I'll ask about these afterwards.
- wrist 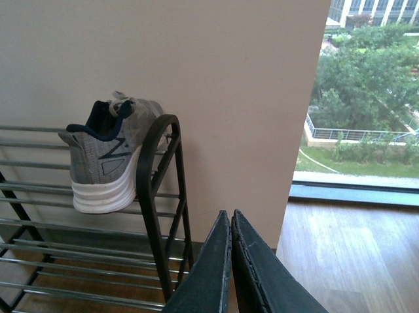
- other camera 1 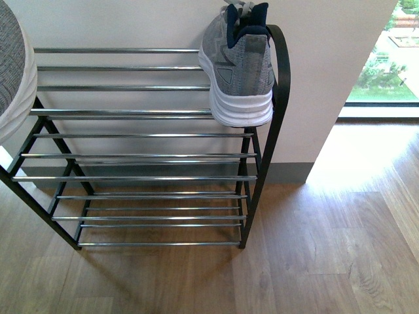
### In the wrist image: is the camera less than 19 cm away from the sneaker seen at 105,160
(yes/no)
no

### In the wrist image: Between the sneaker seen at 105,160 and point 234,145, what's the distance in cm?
30.4

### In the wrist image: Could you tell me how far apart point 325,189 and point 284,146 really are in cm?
68.3

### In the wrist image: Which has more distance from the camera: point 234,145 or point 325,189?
point 325,189

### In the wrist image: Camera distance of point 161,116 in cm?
41.5

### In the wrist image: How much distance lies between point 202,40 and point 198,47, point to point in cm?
1.4

